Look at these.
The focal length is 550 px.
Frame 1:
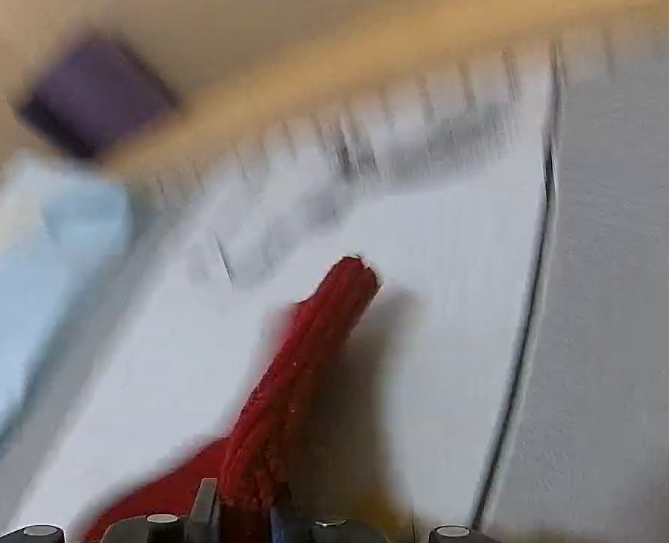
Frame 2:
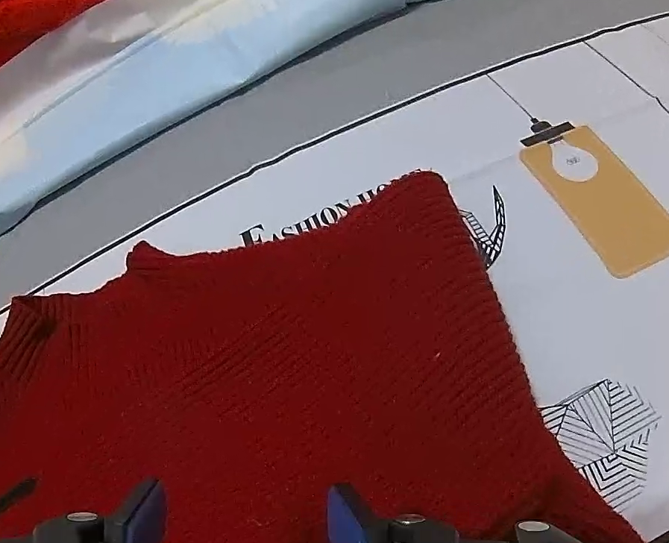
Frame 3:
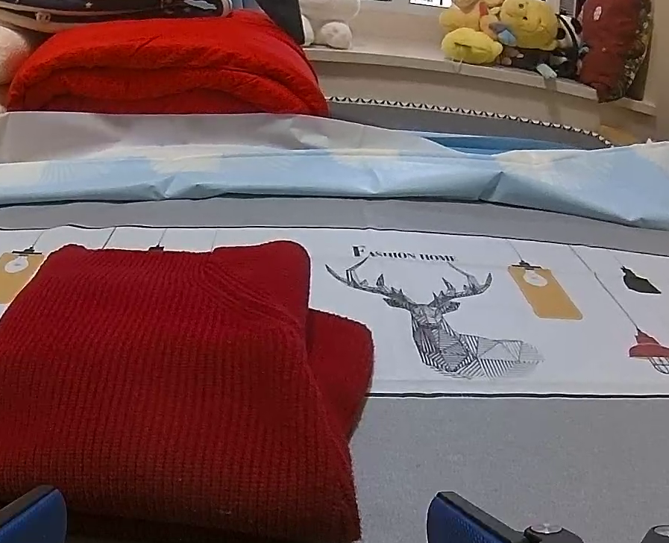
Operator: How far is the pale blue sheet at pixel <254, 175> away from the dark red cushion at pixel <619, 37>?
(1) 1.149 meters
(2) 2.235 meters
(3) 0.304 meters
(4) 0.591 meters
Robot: (1)
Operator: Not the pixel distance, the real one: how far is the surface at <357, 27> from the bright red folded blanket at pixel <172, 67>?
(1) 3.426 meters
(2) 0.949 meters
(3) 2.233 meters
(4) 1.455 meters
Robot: (2)
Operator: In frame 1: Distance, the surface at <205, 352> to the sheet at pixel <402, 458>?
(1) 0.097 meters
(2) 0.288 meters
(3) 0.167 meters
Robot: (3)
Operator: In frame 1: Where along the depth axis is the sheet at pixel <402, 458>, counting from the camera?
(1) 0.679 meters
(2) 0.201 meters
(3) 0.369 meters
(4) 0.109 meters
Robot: (2)
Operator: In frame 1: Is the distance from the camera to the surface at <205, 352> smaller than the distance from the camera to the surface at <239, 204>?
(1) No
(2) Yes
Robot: (2)
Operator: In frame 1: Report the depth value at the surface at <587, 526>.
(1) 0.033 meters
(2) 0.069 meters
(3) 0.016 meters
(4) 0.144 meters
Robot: (4)
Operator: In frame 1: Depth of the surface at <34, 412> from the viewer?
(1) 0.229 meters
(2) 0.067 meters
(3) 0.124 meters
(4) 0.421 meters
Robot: (4)
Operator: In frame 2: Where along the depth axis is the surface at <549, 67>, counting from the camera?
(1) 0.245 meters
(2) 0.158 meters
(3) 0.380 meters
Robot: (3)
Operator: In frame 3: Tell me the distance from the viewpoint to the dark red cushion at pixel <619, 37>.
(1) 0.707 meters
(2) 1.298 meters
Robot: (2)
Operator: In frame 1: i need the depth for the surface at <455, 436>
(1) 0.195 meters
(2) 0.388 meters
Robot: (1)
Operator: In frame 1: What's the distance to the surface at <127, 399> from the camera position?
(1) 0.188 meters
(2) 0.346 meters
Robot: (2)
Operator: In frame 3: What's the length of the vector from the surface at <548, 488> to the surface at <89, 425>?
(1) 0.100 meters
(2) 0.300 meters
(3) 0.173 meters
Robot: (2)
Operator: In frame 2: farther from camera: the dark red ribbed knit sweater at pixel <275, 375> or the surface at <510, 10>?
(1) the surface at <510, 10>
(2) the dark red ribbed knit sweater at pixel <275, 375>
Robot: (1)
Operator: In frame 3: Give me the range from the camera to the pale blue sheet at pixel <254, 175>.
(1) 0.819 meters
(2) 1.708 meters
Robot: (1)
